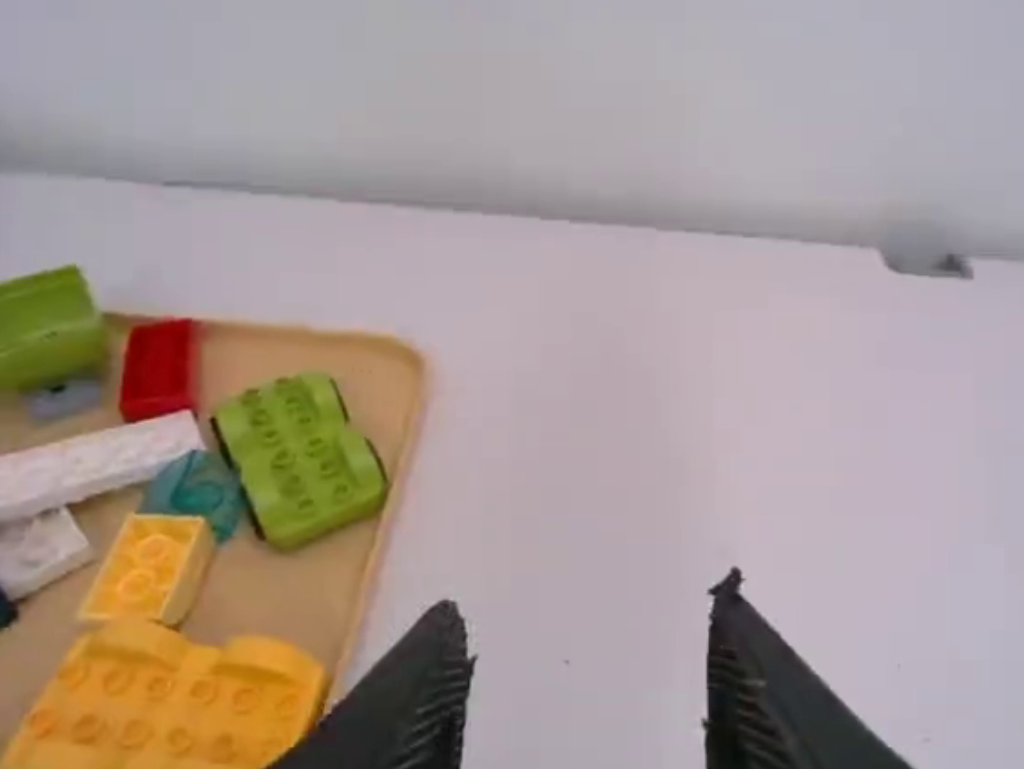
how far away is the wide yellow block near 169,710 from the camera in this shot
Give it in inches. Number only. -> 9.9
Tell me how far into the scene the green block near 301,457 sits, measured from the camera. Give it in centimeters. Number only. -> 34.1
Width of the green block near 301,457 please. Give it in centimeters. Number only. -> 5.6
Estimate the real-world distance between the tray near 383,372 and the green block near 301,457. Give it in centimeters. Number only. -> 8.5
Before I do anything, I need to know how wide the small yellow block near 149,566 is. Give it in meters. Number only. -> 0.040
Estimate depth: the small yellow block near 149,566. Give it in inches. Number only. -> 11.5
